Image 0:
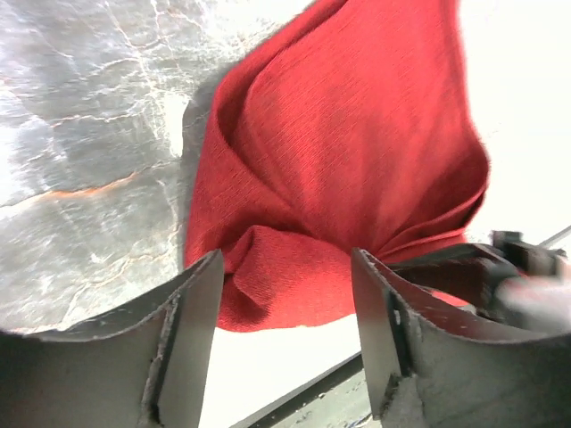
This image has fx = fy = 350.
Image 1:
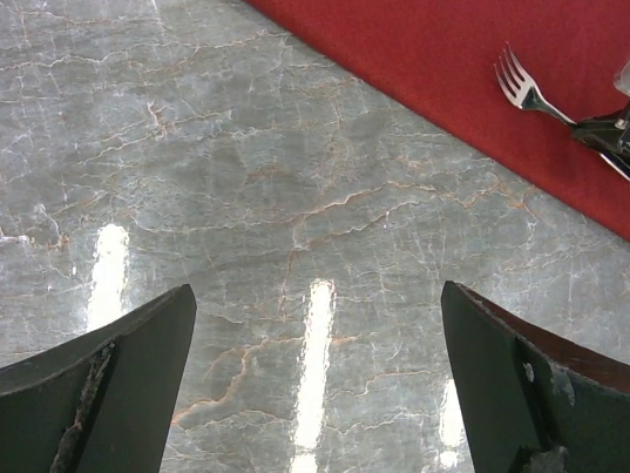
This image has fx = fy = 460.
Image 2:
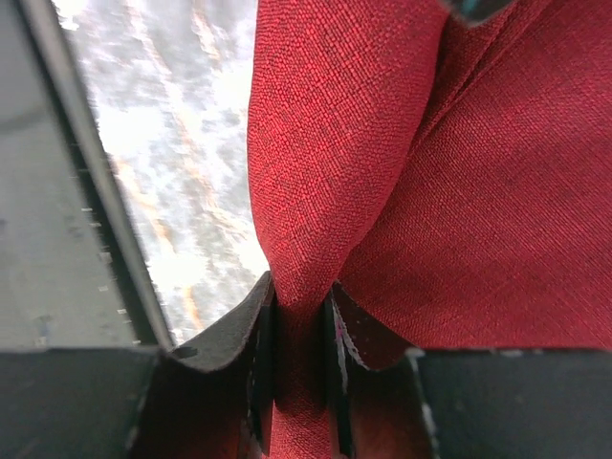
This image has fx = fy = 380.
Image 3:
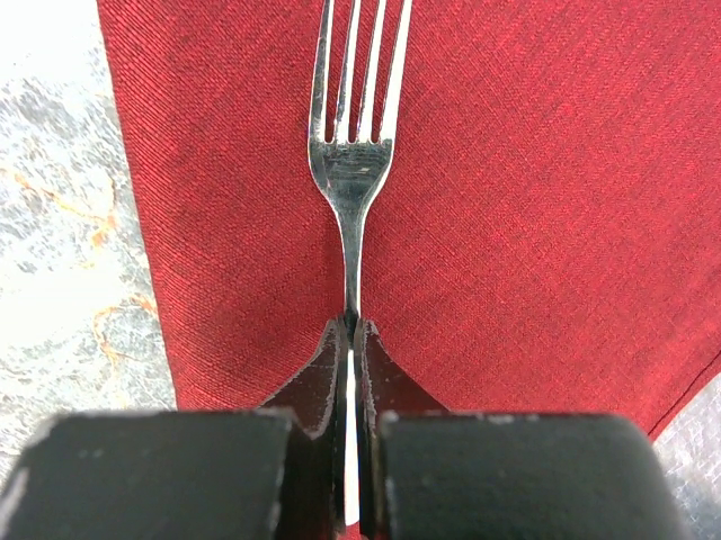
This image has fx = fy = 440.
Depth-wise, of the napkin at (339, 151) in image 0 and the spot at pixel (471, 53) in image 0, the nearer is the napkin at (339, 151) in image 0.
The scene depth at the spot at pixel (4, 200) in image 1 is 262 mm.
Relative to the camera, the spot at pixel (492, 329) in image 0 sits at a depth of 66 mm.
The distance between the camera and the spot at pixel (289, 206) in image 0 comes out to 203 mm.
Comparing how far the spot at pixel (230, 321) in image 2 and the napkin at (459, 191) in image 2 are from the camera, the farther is the napkin at (459, 191) in image 2.
